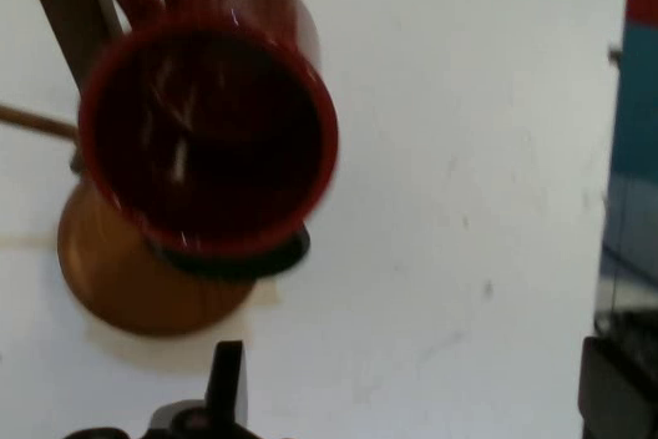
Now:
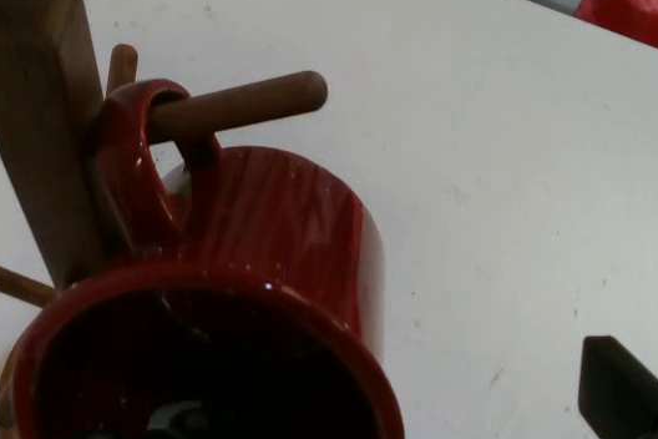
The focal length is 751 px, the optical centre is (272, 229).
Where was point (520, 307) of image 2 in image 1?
[465, 107]
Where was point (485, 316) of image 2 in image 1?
[438, 120]
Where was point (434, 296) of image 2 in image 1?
[393, 113]
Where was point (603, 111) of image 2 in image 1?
out of view
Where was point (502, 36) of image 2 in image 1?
out of view
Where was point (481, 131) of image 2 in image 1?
out of view
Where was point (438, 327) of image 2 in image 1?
[400, 136]
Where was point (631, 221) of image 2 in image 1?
[549, 18]
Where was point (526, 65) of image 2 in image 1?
out of view
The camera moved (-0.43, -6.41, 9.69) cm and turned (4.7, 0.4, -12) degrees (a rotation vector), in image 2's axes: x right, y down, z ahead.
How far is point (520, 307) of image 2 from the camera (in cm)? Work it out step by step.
In image 1: (465, 107)
Lens distortion: small
Without the rotation = (465, 107) rotated by (-4.7, -0.4, 12) degrees = (473, 211)
Disparity in y = 211 - 307 = -96 px
Pixels from centre = 211 - 229 = -18 px
Depth = (focal length * move down - pixels from centre * move ahead) / disparity = (751 * (-6.41) - (-18) * 9.69) / (-96) = (-4813.91 - (-174.42)) / (-96) = -4639.49 / (-96) = 48.3 cm
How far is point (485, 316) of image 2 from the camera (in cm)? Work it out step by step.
In image 1: (438, 120)
Lens distortion: small
Without the rotation = (438, 120) rotated by (-4.7, -0.4, 12) degrees = (444, 218)
Disparity in y = 218 - 316 = -98 px
Pixels from centre = 218 - 229 = -11 px
Depth = (focal length * move down - pixels from centre * move ahead) / disparity = (751 * (-6.41) - (-11) * 9.69) / (-98) = (-4813.91 - (-106.59)) / (-98) = -4707.32 / (-98) = 48.0 cm
